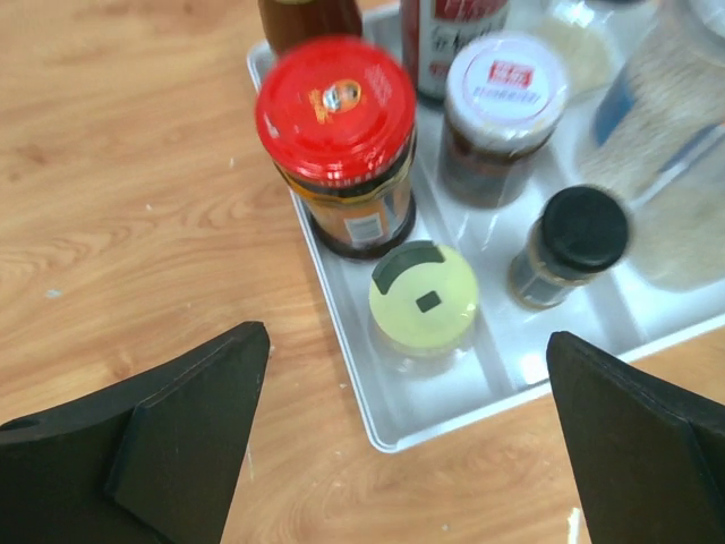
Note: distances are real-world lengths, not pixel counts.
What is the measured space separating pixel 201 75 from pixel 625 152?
0.991 ft

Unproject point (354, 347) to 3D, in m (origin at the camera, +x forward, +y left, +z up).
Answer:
(0.305, 0.005, -0.047)

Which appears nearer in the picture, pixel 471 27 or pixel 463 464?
pixel 471 27

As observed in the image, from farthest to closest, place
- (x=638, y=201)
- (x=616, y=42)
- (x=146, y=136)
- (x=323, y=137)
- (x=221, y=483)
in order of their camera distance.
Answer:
(x=146, y=136), (x=638, y=201), (x=616, y=42), (x=323, y=137), (x=221, y=483)

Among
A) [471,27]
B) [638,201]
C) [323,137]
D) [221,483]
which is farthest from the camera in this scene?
[638,201]

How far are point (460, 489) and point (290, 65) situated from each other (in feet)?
0.803

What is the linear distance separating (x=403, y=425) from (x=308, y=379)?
0.066 m

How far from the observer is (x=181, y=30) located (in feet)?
1.275

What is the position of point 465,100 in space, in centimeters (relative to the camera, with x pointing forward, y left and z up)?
(23.8, -5.1, 8.5)

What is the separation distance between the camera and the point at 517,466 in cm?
28.4

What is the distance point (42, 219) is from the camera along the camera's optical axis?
1.177ft

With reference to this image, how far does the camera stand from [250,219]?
1.124ft

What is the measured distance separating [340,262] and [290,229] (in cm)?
4.4

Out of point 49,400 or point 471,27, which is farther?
point 49,400

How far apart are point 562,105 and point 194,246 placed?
0.808 ft

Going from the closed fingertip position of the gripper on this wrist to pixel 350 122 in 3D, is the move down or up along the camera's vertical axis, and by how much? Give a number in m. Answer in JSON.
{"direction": "up", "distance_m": 0.079}

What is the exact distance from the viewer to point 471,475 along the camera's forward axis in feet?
0.937

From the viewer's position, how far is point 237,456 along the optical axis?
13.0 cm

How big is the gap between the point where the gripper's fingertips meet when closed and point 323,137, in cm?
9.1

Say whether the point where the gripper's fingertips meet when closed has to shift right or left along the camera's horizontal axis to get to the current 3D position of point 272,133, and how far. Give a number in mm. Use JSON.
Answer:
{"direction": "left", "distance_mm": 48}

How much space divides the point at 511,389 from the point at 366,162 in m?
0.173

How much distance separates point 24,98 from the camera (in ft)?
1.266

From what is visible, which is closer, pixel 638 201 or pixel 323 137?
pixel 323 137

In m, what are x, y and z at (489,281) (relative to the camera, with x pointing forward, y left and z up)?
(0.310, -0.083, -0.006)

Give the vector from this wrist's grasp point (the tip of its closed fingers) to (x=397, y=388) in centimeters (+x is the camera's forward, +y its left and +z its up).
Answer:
(15.1, -0.8, -5.1)

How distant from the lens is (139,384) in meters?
0.099

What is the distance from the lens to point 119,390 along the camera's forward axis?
0.318ft
